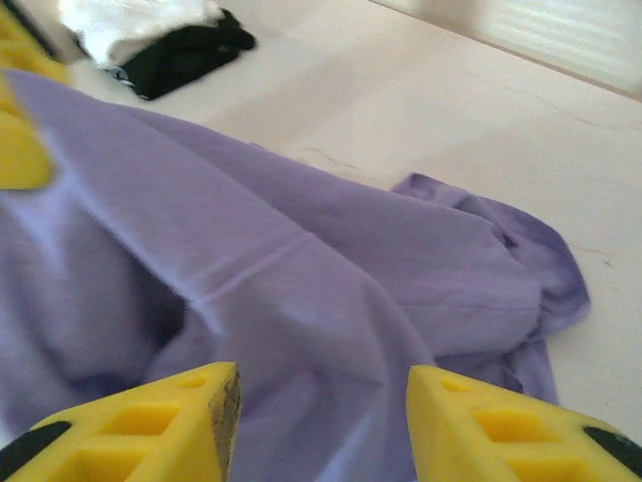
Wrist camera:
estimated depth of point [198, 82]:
527 mm
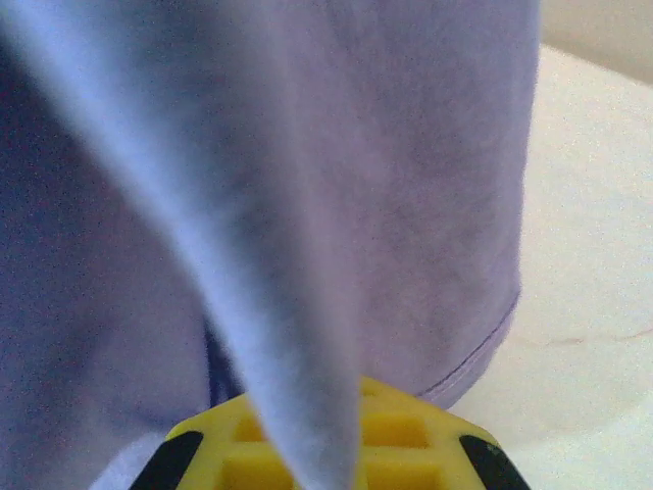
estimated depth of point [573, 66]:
390 mm
